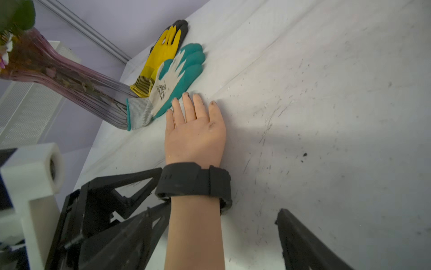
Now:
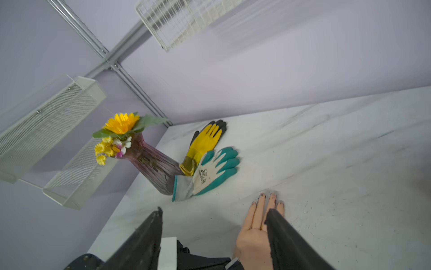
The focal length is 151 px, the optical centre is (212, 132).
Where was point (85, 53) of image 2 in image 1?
out of view
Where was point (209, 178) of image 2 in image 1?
[169, 89]
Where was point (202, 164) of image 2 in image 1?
[160, 78]
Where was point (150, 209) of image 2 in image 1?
[114, 151]
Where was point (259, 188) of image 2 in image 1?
[232, 75]
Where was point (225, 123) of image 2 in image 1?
[186, 22]
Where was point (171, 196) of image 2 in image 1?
[133, 130]
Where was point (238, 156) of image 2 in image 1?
[204, 51]
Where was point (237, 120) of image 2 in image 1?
[200, 13]
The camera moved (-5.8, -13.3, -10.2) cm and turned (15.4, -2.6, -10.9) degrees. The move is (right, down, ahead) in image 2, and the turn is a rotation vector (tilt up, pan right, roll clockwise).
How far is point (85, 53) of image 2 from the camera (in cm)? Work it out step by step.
Same point in image 1: out of view, so can't triangulate
Depth by eye ≈ 60.7 cm
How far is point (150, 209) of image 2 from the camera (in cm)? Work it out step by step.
Same point in image 1: (114, 151)
Lens distortion: small, but non-square pixels can throw off triangulation
Depth by eye ≈ 50.8 cm
